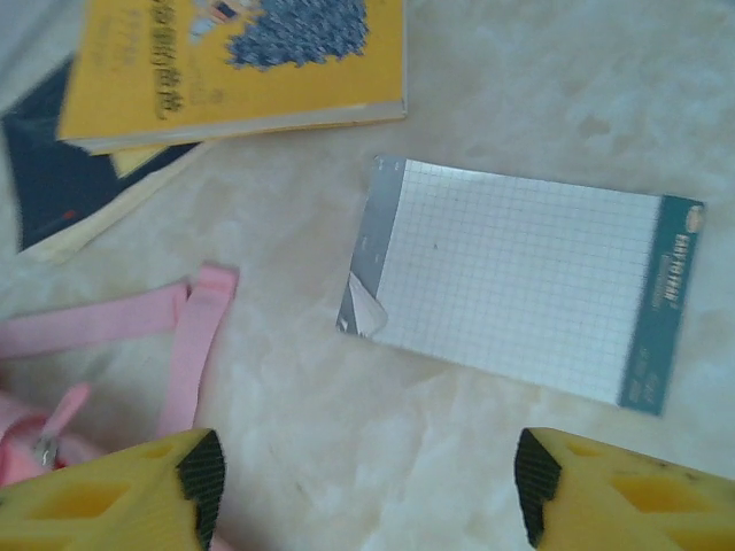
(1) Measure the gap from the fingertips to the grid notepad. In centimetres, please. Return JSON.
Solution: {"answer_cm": 14.3}
